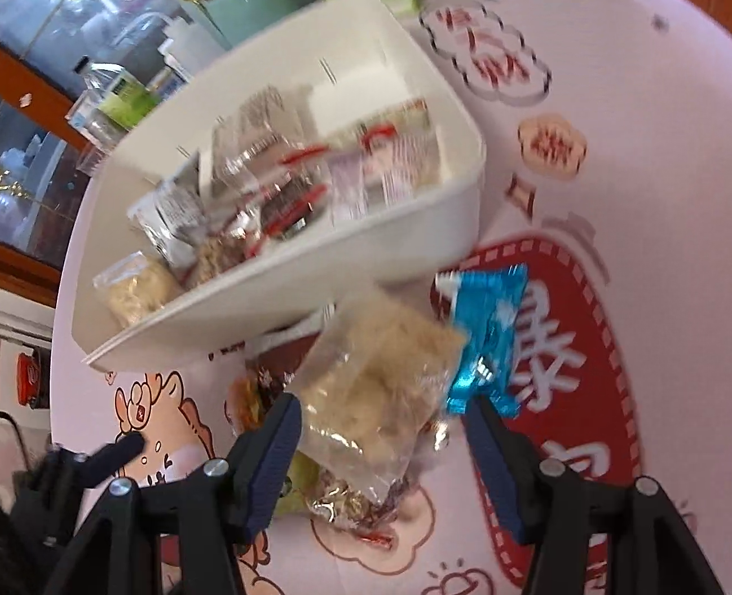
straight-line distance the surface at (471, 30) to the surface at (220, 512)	40.5 cm.
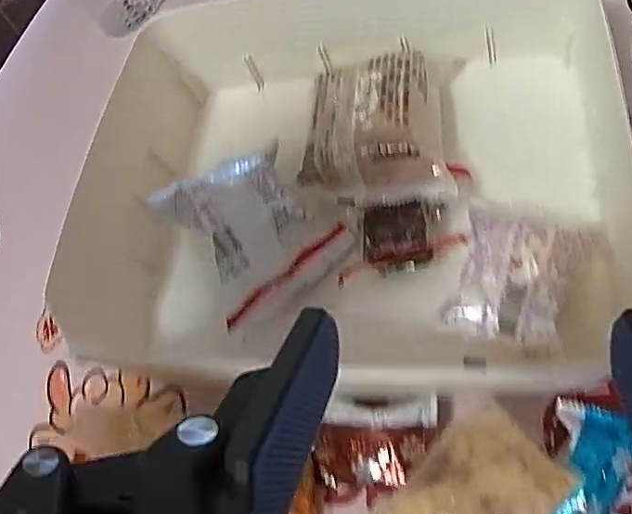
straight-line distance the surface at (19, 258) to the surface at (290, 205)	28.7 cm.
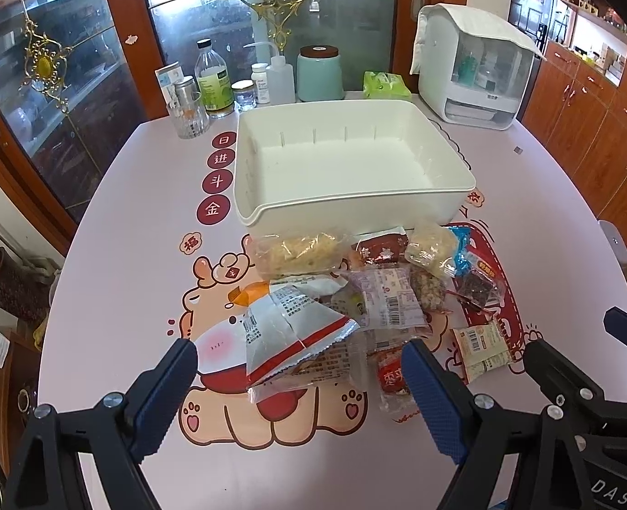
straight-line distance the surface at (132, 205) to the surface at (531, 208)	76.2 cm.
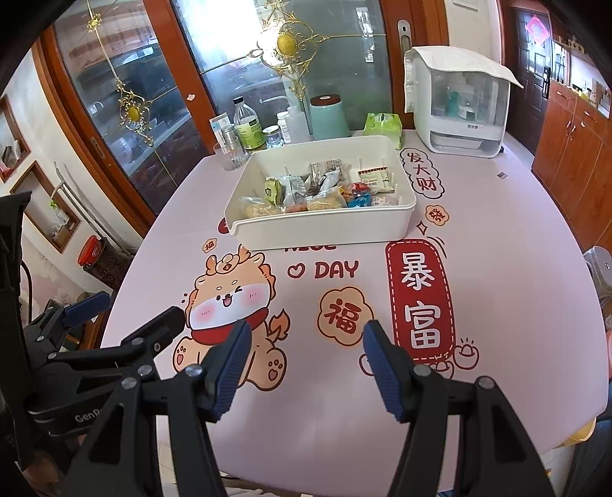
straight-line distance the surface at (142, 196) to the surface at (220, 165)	73.3 cm.
